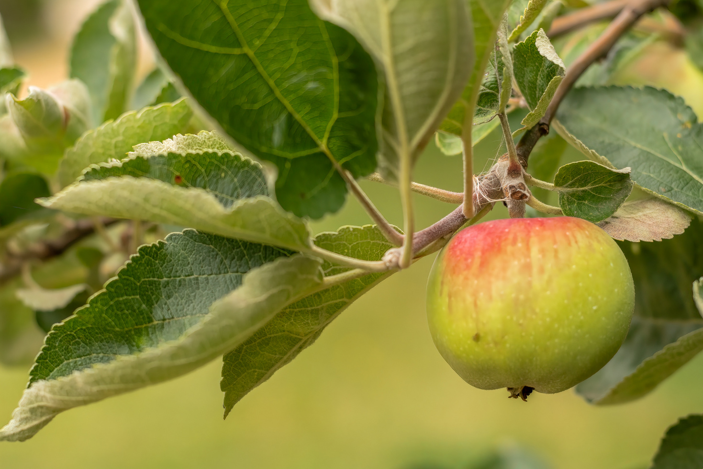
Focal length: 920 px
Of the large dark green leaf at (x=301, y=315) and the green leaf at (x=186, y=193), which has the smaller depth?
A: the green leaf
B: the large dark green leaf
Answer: A
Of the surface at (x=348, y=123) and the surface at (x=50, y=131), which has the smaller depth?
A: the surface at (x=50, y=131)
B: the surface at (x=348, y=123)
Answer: B
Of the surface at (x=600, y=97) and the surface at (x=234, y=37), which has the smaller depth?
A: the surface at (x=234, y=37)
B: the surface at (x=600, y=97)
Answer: A
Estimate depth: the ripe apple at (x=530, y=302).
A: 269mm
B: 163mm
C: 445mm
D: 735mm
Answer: A
